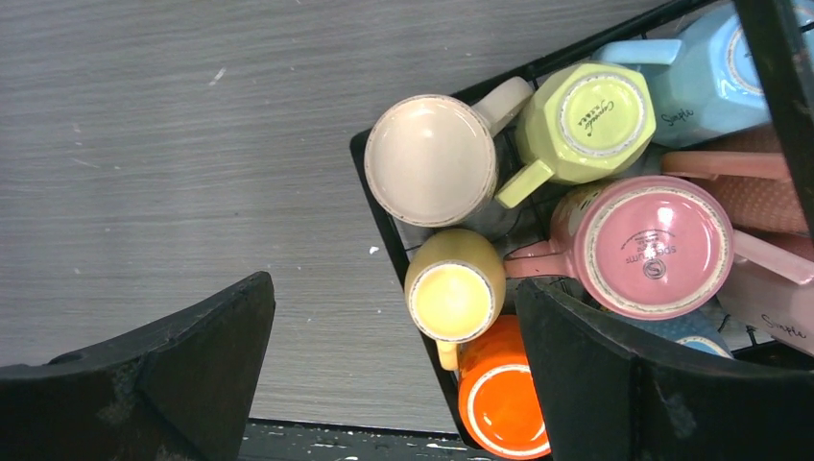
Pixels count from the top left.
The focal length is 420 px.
Compared to the bottom-up pink mug at pixel 639,242, is the orange cup more to the left or to the right in this photo? Answer: Left
Given the blue mug at pixel 696,67, is the orange cup left or right of it in the image? Answer: Left
To head to the orange cup, should the blue mug at pixel 696,67 move down or up in the image? Answer: Down
Where is the orange cup vertically in the frame compared to the bottom-up pink mug at pixel 639,242, up or down? Answer: Down
